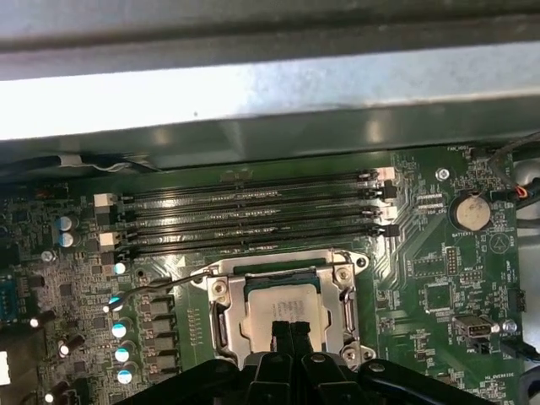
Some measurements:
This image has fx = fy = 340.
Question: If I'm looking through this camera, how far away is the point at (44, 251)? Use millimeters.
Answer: 184

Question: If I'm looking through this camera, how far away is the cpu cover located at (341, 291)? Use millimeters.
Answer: 190

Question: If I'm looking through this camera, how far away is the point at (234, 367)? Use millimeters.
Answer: 106

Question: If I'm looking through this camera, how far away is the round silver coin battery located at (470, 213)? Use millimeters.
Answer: 190

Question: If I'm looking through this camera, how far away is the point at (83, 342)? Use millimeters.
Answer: 188

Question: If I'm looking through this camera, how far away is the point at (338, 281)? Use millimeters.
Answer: 187

